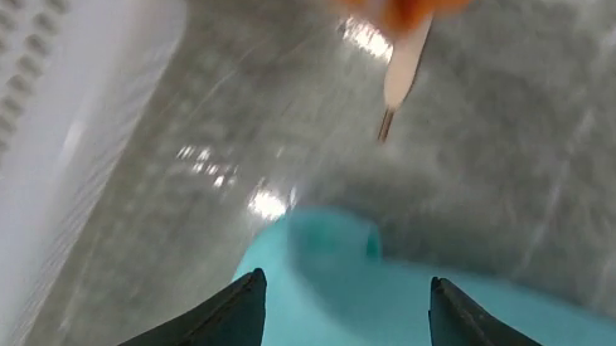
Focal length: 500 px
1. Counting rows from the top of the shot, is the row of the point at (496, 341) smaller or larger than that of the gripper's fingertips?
Larger.
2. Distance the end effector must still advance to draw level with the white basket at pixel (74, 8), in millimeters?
104mm.
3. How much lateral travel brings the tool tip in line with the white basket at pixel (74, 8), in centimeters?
Left: 10.9cm.
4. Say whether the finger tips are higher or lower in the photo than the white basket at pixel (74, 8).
Lower.
